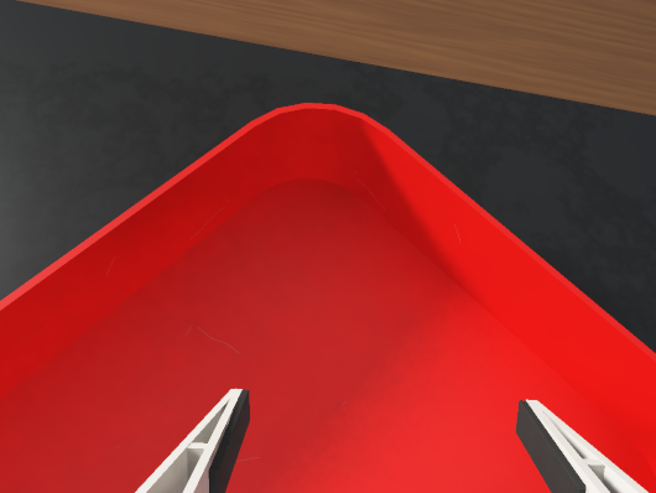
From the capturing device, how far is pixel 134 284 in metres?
0.174

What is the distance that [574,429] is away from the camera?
0.579 ft

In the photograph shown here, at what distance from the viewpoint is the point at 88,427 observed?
0.160m

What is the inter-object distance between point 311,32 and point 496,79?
96 mm

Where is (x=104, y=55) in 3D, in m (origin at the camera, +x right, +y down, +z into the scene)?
(-0.102, -0.088, 0.223)

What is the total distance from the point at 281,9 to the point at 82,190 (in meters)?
0.134

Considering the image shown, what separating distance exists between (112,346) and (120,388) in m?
0.015

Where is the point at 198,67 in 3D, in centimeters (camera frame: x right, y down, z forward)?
(-6.0, -8.3, 22.6)

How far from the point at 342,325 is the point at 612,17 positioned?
0.781 ft

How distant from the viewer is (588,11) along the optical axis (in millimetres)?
272

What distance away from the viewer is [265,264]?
18.8 cm

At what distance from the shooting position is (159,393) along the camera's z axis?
166mm

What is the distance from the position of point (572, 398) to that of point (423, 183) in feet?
0.320

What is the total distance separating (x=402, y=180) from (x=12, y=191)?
0.151 m

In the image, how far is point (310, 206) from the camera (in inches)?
7.89

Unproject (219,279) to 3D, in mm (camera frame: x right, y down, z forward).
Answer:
(-41, 12, 184)

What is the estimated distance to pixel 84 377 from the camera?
165mm

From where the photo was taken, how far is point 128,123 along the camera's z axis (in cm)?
21.0
